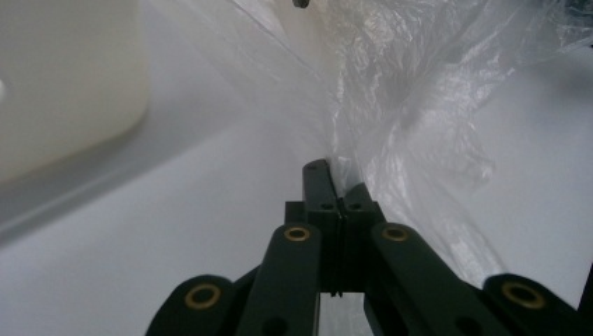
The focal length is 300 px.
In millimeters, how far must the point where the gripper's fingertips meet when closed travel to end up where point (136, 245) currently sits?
97

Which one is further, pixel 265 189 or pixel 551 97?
pixel 551 97

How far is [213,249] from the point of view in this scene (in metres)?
0.15

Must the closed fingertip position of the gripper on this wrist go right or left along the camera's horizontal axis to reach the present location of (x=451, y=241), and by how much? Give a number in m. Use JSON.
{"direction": "right", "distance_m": 0.085}

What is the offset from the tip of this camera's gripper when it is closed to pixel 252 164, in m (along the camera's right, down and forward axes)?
(-0.036, -0.010, 0.071)

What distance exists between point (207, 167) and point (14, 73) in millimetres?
92

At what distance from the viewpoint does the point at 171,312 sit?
0.175ft

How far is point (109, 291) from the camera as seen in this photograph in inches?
5.24

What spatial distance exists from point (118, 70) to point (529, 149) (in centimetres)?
30.2

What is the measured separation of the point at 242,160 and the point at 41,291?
0.361 ft

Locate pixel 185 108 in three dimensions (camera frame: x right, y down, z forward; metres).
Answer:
(-0.071, -0.038, 0.193)

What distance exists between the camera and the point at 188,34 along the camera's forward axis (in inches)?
8.96

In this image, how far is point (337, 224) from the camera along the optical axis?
0.08 m

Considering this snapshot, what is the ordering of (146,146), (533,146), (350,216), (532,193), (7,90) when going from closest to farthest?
1. (350,216)
2. (7,90)
3. (146,146)
4. (532,193)
5. (533,146)

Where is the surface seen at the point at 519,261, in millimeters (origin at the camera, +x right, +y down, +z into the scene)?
(143, 60, 193)

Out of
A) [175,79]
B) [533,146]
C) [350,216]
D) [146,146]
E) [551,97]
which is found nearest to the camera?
[350,216]

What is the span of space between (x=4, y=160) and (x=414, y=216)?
0.670 ft

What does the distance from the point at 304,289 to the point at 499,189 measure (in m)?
0.22

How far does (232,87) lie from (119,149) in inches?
3.27

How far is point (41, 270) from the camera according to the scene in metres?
0.13

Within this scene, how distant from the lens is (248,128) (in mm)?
197

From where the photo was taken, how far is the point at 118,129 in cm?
15.5

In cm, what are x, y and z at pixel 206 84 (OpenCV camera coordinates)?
(-6.2, -5.7, 20.7)

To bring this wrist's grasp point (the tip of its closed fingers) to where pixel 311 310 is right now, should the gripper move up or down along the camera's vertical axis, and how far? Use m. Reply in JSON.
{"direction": "down", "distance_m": 0.017}

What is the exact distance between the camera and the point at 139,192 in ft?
0.52

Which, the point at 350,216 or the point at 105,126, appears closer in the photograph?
the point at 350,216

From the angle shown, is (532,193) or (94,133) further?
(532,193)
